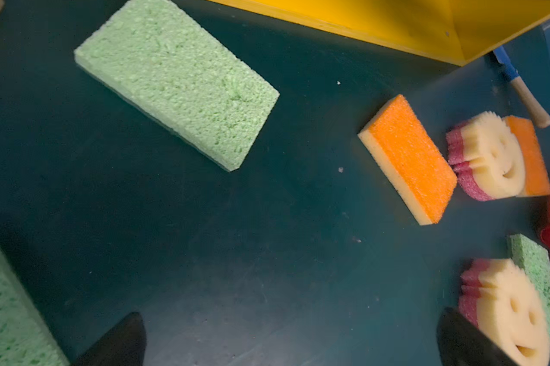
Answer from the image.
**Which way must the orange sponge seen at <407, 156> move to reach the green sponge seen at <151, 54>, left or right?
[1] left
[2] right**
[1] left

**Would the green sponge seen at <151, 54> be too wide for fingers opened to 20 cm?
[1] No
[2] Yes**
[1] No

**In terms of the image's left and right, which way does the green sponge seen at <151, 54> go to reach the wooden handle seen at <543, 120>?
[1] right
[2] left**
[1] right

